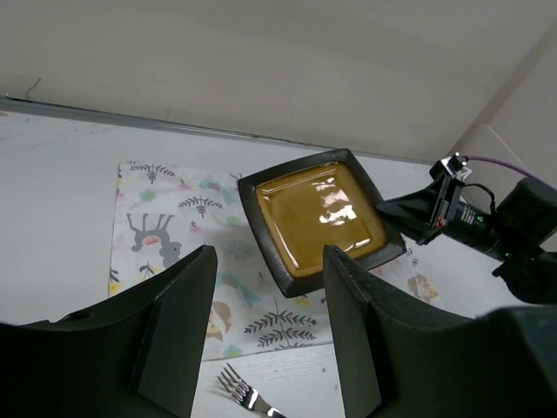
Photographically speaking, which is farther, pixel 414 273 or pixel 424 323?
pixel 414 273

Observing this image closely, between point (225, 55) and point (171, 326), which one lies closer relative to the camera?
point (171, 326)

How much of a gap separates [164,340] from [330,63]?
71.5 centimetres

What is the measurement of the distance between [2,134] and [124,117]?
0.648 feet

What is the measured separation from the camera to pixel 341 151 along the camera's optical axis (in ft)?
1.719

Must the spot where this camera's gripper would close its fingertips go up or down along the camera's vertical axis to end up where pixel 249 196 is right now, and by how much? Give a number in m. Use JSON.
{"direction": "up", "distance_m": 0.040}

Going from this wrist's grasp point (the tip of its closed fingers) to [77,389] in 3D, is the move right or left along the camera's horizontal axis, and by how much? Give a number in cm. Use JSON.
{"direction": "left", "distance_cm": 2.8}

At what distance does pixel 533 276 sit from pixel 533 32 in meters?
0.640

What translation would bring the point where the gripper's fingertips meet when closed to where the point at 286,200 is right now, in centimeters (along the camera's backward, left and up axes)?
(-32.5, -1.4, 3.5)

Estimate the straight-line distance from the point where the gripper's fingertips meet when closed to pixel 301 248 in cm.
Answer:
29.6

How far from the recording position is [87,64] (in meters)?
0.592

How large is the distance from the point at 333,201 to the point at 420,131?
1.846ft

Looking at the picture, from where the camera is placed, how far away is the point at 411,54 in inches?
28.70

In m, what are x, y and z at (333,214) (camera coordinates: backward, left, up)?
(-0.478, -0.074, -0.001)

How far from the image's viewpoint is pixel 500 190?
0.883 m

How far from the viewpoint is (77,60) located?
583 mm

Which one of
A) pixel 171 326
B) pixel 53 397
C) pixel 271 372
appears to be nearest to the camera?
pixel 53 397

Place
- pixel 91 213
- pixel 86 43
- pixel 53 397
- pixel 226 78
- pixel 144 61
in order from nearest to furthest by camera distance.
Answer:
pixel 53 397 < pixel 91 213 < pixel 86 43 < pixel 144 61 < pixel 226 78

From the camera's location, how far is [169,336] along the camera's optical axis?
0.292 ft

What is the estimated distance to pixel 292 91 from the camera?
732 mm

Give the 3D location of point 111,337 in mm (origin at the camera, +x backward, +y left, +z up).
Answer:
(-60, 30, -22)

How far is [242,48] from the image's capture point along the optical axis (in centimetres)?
63.4

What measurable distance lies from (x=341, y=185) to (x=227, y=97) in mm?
349

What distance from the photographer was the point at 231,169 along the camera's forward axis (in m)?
0.673

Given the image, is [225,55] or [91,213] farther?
[225,55]

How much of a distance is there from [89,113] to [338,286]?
27.06 inches

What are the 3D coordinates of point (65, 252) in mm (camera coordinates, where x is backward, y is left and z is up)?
(-453, 289, -52)
